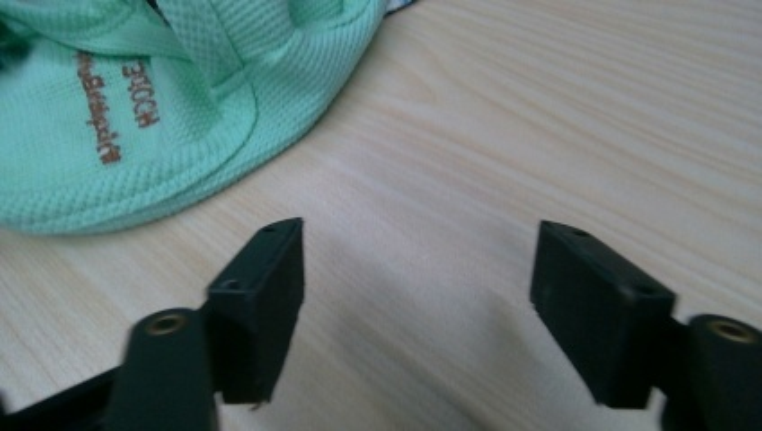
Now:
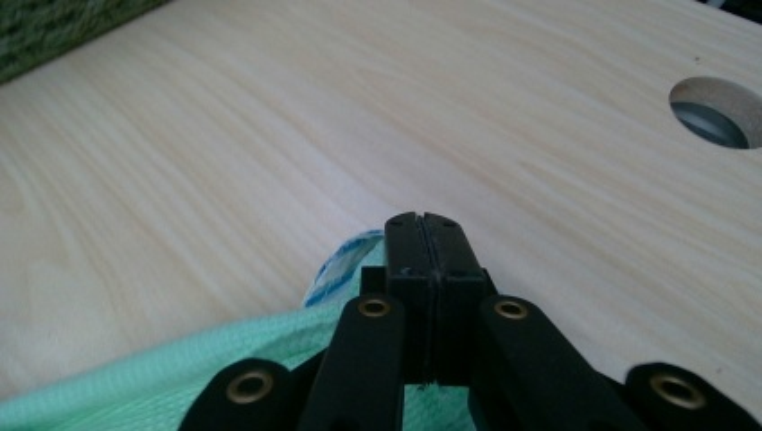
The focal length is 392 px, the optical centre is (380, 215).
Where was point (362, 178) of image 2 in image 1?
out of view
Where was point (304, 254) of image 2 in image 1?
out of view
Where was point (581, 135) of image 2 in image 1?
out of view
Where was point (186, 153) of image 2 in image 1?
out of view
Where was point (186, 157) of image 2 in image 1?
out of view
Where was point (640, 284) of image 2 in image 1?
out of view
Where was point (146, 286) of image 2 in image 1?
out of view
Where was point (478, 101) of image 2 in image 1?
out of view
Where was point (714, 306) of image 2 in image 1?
out of view
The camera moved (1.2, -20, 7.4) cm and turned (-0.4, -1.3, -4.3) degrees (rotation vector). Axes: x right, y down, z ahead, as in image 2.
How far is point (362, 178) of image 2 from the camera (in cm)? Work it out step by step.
In image 1: out of view, so can't triangulate
Depth by eye ≈ 17.8 cm
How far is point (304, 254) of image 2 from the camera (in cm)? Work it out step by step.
In image 1: out of view, so can't triangulate
Depth by eye ≈ 16.0 cm
